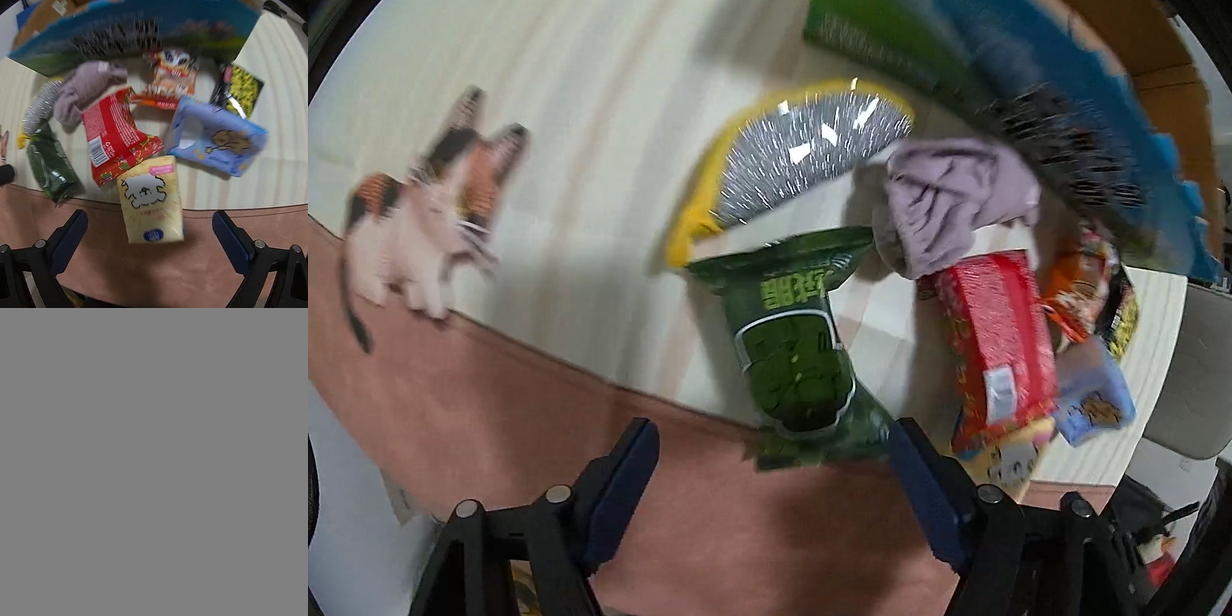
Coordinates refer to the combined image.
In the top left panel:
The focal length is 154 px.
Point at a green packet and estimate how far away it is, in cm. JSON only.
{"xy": [51, 165], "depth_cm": 16.9}
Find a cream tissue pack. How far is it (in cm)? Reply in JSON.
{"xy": [153, 200], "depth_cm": 15.0}
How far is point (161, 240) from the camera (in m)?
0.149
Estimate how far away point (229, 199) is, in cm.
17.8
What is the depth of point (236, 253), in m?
0.071
